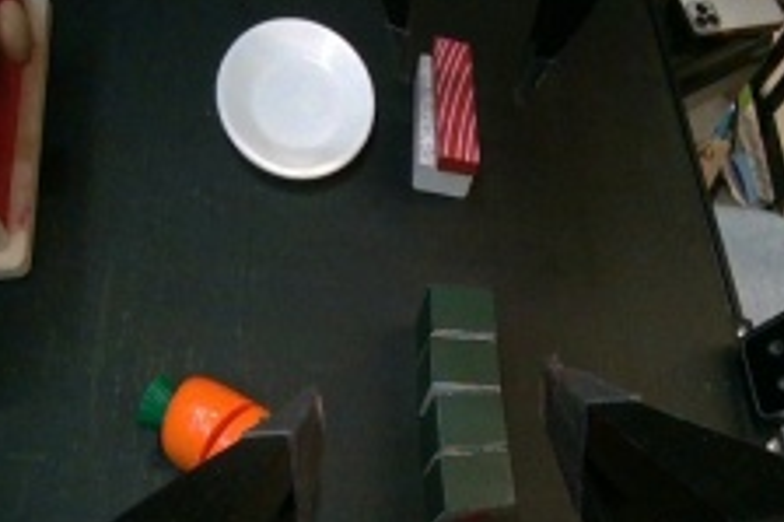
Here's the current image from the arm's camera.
Question: Pretend the robot grabs the green block @ <460, 492> and brings it to the small round white plate @ <295, 99>. Does the gripper carry it left or right in the frame?
Answer: left

Question: If you start at the green block @ <460, 492> and move toward the small round white plate @ <295, 99> in the picture, do you go down or up?
Answer: up

Question: Given a 3 inches finger opening, is the small round white plate @ <295, 99> narrow enough? True or false?
Answer: false

